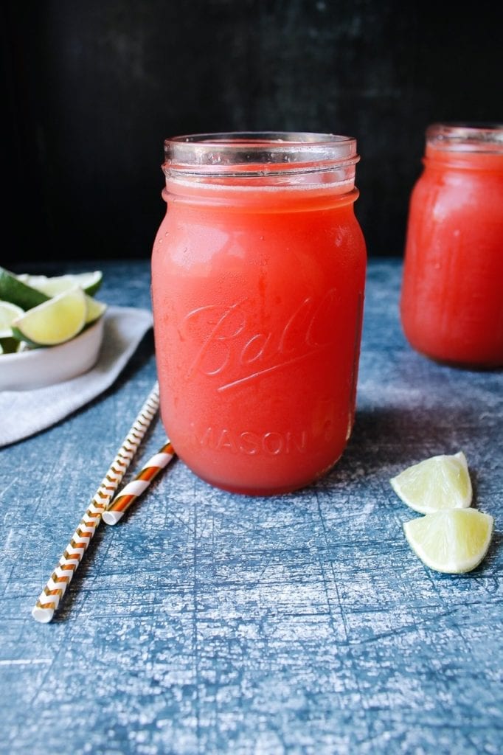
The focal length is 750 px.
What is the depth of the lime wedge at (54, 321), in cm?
35.7
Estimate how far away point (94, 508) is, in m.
0.272
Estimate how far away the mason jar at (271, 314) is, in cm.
27.1
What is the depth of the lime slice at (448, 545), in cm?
26.0
